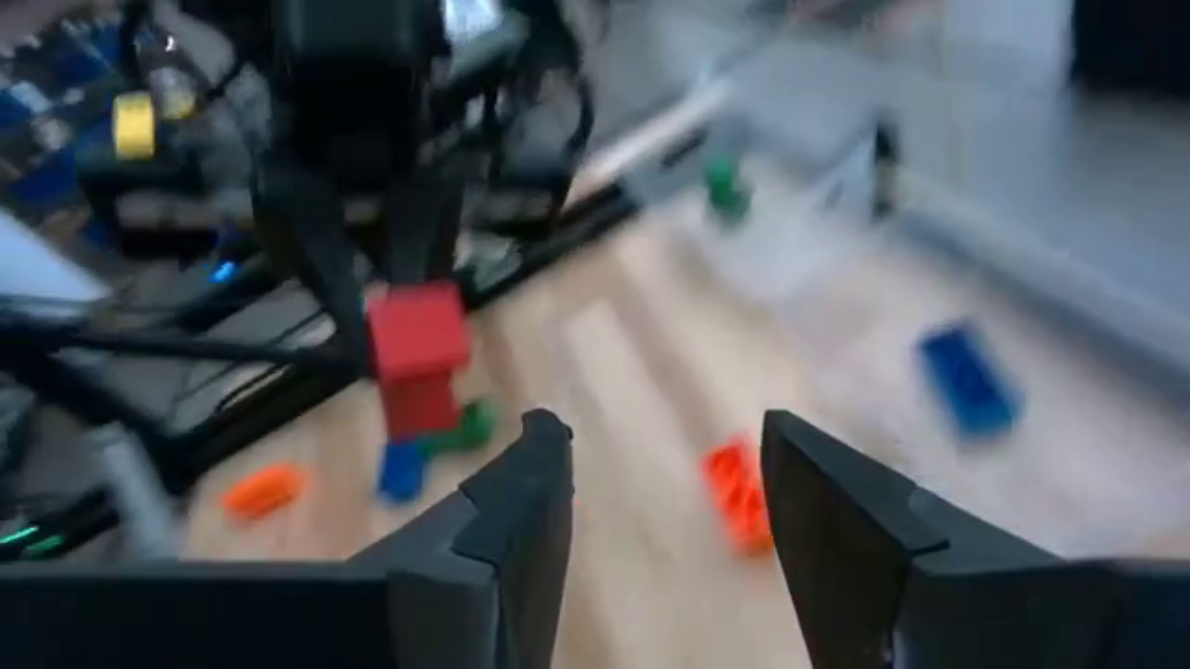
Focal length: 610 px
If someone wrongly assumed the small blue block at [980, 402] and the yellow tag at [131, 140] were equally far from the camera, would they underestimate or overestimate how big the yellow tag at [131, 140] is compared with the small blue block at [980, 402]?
overestimate
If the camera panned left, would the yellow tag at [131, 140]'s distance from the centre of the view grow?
no
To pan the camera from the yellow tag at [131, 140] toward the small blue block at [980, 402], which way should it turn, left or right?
right
